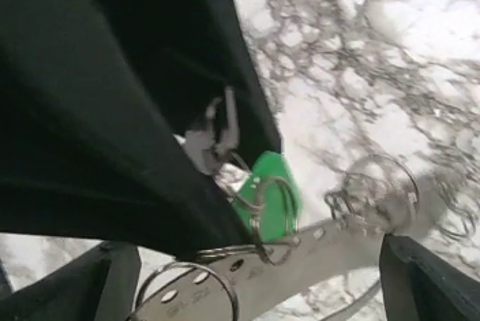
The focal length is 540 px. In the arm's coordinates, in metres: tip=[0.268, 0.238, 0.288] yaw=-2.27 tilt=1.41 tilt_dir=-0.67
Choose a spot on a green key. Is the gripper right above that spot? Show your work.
Green key: at (267, 197)
Where the gripper would land: (258, 250)
Offset right in the picture: about 0.006 m
Offset up in the picture: about 0.007 m
Picture right, in the arm's axes = (cos(yaw), sin(yaw)) = (cos(-2.27), sin(-2.27)) = (-0.644, -0.765)
Picture up, in the arm's axes = (-sin(yaw), cos(yaw)) = (0.765, -0.644)
Move = offset right * picture right + offset up * picture up = 0.006 * (-0.644, -0.765) + 0.007 * (0.765, -0.644) = (0.001, -0.009) m
Goal = tip + move = (0.268, 0.238) + (0.001, -0.009) = (0.269, 0.229) m
Length of the move = sqrt(0.001^2 + (-0.009)^2) = 0.009 m
Lined up (within 0.02 m)? 0.009 < 0.02, so yes
